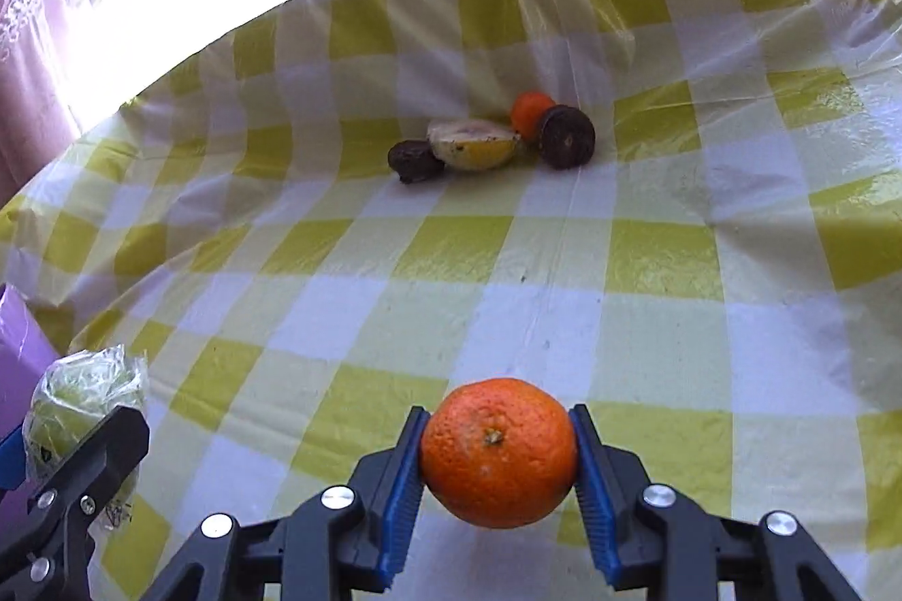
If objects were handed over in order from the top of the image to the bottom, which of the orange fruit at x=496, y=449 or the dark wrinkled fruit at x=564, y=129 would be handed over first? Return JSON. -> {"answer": "the dark wrinkled fruit"}
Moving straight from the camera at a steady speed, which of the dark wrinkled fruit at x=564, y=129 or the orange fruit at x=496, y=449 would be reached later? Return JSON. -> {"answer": "the dark wrinkled fruit"}
